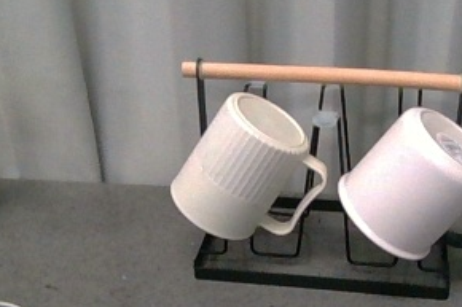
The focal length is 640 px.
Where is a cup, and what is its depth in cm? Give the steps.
Pixel: (252, 147)
Endpoints: (213, 235), (291, 118)
Span in the image = sqrt((291 - 213)^2 + (235 - 118)^2) = 141 px
Real span ≈ 11.5 cm
Depth = focal length * real span / span in the image = 640 * 11.5 / 141 = 52.2 cm
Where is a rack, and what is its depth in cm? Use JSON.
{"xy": [324, 256], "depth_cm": 59.2}
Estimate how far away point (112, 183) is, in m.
0.716
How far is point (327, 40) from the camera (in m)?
0.621
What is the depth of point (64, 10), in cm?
62.4
